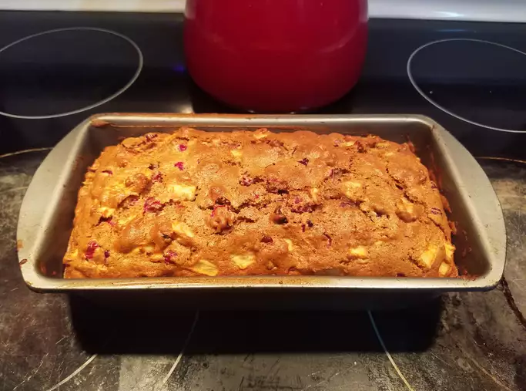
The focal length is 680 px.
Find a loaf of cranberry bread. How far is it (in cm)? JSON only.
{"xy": [258, 207], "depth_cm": 41.0}
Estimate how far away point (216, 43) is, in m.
0.466
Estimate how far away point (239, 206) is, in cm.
40.9
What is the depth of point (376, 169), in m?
0.431
